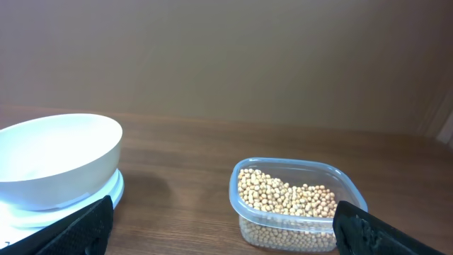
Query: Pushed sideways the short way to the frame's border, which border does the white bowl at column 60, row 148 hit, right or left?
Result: left
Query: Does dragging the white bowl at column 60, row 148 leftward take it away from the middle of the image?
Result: yes
